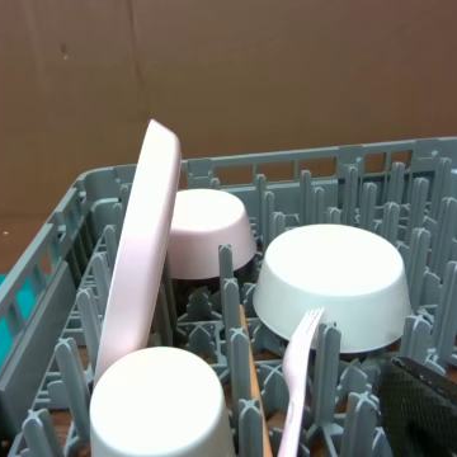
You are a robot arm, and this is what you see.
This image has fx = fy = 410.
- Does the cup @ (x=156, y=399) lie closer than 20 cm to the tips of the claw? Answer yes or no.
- Yes
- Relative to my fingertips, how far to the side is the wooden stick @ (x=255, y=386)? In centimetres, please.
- 4.6 cm to the right
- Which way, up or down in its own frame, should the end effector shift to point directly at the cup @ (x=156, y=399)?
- Down
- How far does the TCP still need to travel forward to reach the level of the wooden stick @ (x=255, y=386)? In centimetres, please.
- About 12.8 cm
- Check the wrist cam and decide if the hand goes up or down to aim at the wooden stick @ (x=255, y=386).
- Down
